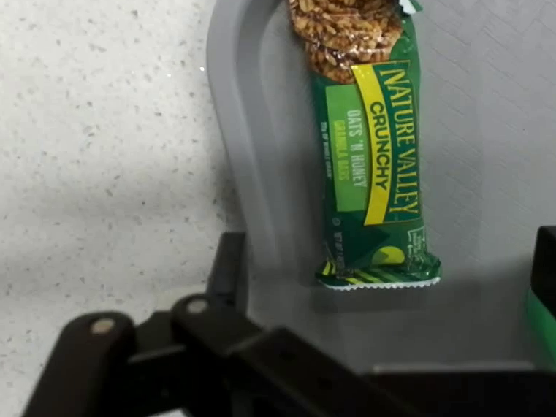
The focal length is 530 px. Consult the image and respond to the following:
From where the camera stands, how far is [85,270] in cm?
25.7

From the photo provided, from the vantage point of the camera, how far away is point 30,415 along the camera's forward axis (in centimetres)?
8.5

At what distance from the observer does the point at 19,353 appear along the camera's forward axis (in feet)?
0.887

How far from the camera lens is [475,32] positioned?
0.730ft

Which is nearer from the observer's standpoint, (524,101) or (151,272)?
(524,101)

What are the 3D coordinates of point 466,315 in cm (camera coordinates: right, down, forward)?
(9.2, 5.2, 25.9)

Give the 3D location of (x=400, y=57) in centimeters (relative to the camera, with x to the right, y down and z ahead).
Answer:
(4.6, -5.7, 20.0)

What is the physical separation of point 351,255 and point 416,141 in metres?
0.056

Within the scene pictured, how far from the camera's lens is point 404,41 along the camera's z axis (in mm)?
197

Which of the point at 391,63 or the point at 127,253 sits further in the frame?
the point at 127,253

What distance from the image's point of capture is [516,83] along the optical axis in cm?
22.8

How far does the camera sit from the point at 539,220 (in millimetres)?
245

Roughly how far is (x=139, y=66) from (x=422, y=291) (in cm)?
16.6

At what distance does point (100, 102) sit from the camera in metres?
0.235

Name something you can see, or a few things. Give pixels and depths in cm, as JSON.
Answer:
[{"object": "green granola bar", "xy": [373, 167], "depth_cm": 21.5}]

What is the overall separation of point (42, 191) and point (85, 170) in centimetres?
2.3

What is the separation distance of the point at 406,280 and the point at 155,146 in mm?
127

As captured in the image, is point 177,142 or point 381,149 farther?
point 177,142
